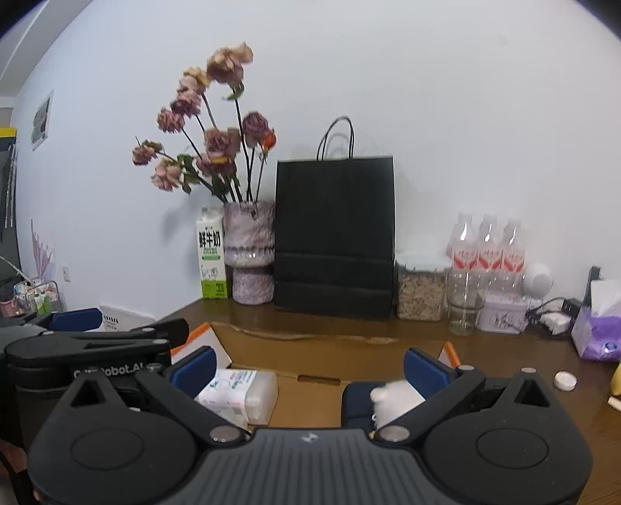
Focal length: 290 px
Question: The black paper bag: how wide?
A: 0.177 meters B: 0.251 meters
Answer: B

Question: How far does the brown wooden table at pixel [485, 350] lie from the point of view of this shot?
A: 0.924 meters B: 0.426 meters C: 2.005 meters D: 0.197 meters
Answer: B

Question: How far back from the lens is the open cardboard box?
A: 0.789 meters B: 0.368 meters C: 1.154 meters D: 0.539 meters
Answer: B

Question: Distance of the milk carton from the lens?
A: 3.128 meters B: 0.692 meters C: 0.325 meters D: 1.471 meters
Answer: B

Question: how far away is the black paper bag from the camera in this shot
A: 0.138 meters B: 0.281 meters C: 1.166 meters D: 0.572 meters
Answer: D

